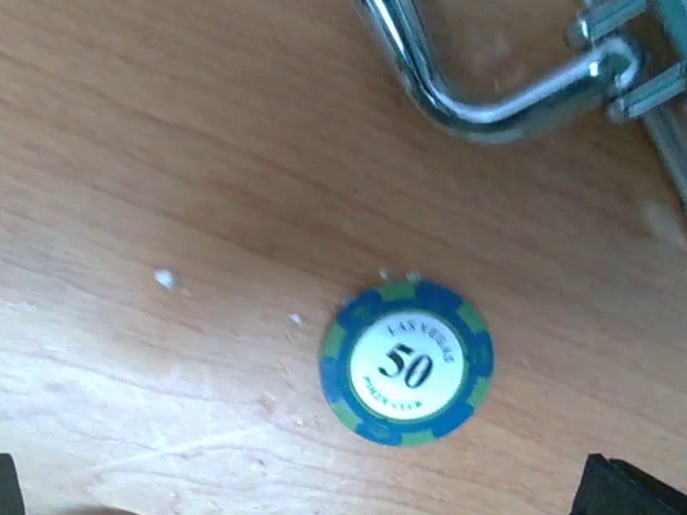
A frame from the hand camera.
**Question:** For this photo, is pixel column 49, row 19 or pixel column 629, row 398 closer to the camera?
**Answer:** Pixel column 49, row 19

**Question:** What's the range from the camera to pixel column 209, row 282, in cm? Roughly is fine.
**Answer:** 13 centimetres

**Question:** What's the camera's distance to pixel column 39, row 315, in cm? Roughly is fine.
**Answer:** 13 centimetres

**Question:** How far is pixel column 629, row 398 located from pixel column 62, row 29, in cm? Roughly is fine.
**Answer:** 15 centimetres

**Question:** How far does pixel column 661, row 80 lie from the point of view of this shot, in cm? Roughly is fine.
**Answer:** 11 centimetres

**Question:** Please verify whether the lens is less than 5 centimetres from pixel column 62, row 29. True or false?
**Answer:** False

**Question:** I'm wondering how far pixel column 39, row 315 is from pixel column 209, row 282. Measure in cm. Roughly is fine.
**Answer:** 4 centimetres

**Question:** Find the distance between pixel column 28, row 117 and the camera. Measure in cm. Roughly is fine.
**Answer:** 12 centimetres

